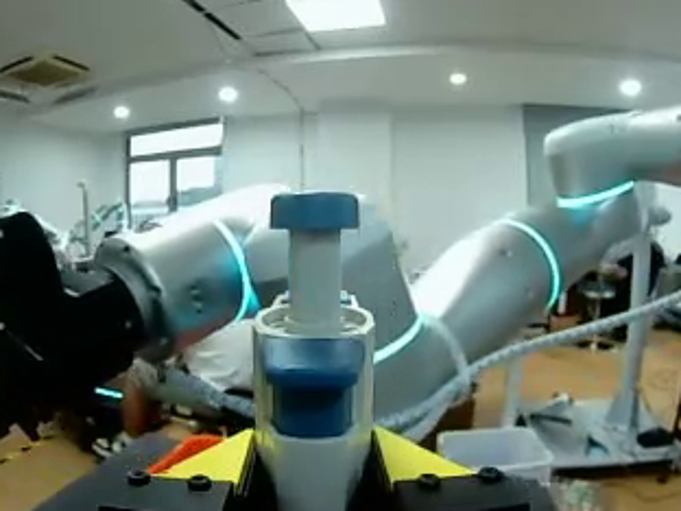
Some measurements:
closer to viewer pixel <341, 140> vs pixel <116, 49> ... pixel <116, 49>
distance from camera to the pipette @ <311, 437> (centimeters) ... 9
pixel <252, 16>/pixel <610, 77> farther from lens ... pixel <610, 77>
